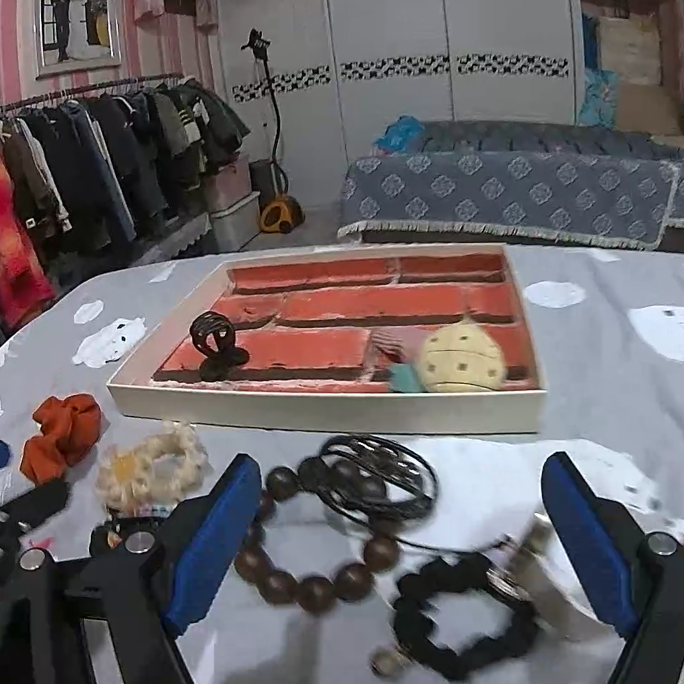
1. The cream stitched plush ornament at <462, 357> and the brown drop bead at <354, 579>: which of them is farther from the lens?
the cream stitched plush ornament
